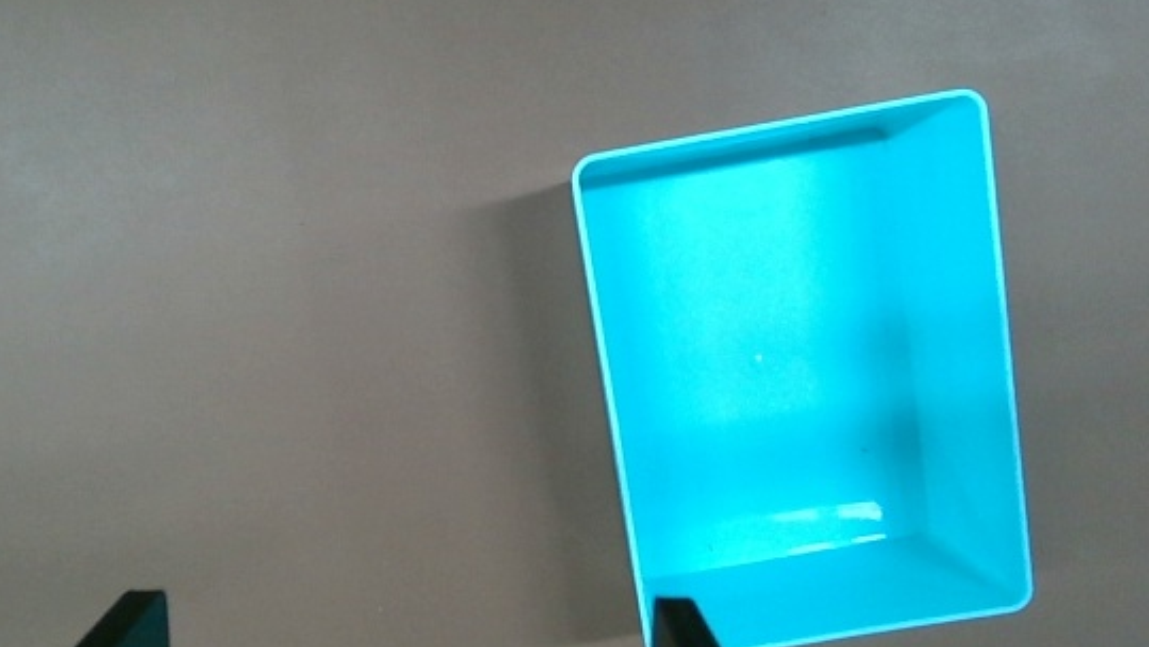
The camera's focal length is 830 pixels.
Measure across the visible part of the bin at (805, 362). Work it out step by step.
Physical size ≈ 25.0 cm
Edges: (610, 410), (1009, 348)
Apparent size = √((1009 − 610)² + (410 − 348)²) = 404 px
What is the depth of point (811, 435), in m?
0.587
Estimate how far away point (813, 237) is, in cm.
56.8
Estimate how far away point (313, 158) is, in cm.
56.9
